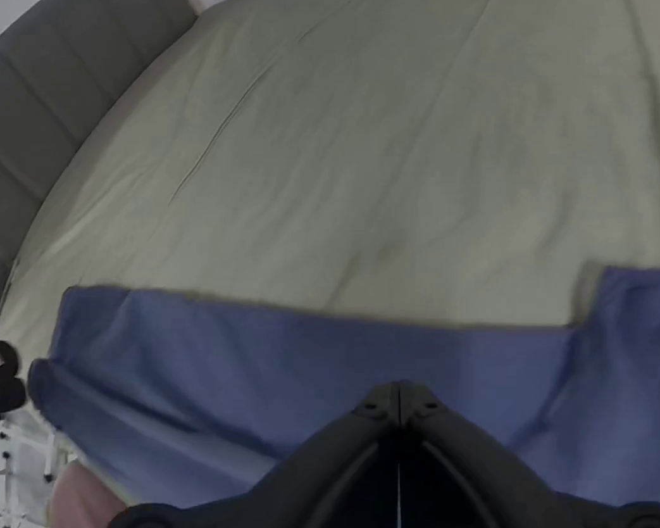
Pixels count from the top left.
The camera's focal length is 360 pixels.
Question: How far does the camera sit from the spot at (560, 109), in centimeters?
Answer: It's 25.3 centimeters away.

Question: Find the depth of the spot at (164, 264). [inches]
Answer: Roughly 13.5 inches.

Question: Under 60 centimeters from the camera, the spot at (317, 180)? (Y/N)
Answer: Y

